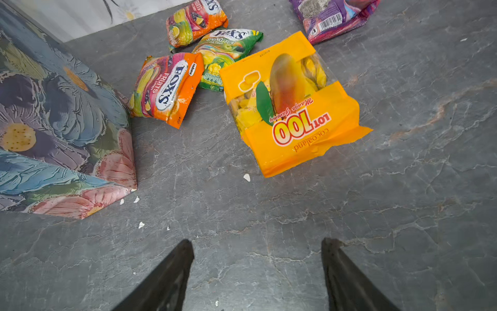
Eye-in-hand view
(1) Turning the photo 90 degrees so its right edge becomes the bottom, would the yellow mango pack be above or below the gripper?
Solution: below
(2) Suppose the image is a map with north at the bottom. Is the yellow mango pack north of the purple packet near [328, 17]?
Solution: yes
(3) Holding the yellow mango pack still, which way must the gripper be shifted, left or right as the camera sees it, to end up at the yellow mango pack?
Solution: right
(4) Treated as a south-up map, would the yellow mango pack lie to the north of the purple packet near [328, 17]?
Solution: yes
